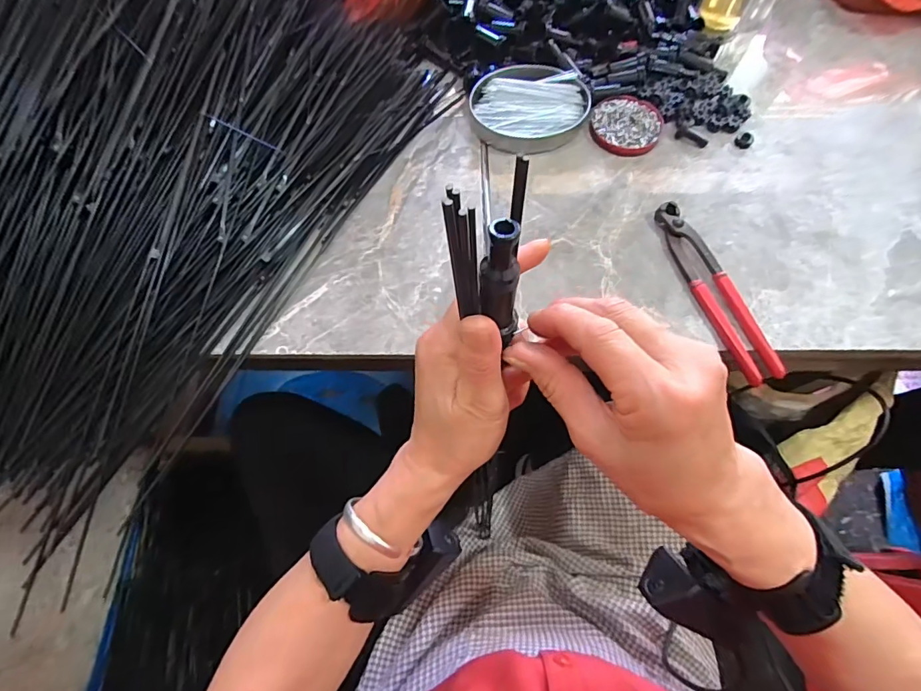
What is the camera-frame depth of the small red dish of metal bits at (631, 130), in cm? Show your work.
Edge pixels: (589, 124), (664, 124)
Physical size across the view ≈ 8.9 cm
Apparent size = 664 − 589 = 75 px
Focal length ≈ 470 px
Distance from the camera = focal length × physical size / apparent size = 470 × 8.9 / 75 = 55.8 cm
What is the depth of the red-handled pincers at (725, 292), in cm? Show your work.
Edge pixels: (662, 203), (770, 377)
Physical size across the view ≈ 20.3 cm
Apparent size = √((770 − 662)² + (377 − 203)²) = 205 px
Distance from the camera = focal length × physical size / apparent size = 470 × 20.3 / 205 = 46.5 cm
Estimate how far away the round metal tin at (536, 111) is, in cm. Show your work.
Edge pixels: (468, 110), (590, 110)
Physical size across the view ≈ 14.3 cm
Apparent size = 590 − 468 = 122 px
Distance from the camera = focal length × physical size / apparent size = 470 × 14.3 / 122 = 55.1 cm
